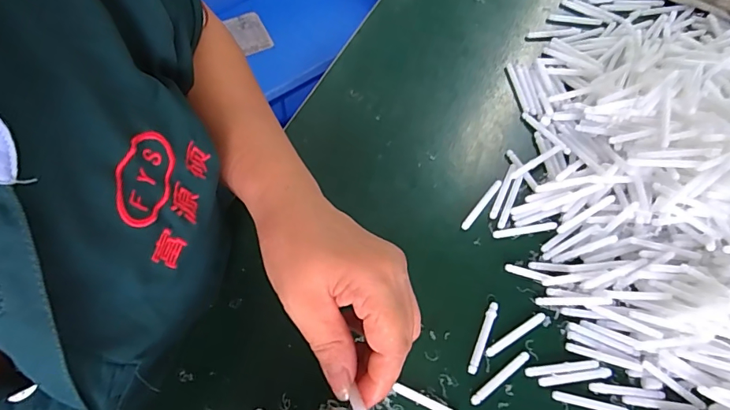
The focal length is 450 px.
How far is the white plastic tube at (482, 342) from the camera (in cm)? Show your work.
Edges: (495, 302), (470, 374)
Physical size ~ 6.2 cm
Apparent size = sqrt((495 - 470)**2 + (374 - 302)**2) = 76 px
Distance = focal length * physical size / apparent size = 450 * 6.2 / 76 = 36.7 cm
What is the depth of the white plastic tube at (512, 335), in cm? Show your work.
Edges: (485, 356), (545, 314)
Physical size ~ 5.9 cm
Apparent size = sqrt((545 - 485)**2 + (356 - 314)**2) = 73 px
Distance = focal length * physical size / apparent size = 450 * 5.9 / 73 = 36.4 cm
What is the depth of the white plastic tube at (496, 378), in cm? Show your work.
Edges: (471, 404), (528, 352)
Physical size ~ 6.0 cm
Apparent size = sqrt((528 - 471)**2 + (404 - 352)**2) = 77 px
Distance = focal length * physical size / apparent size = 450 * 6.0 / 77 = 35.1 cm
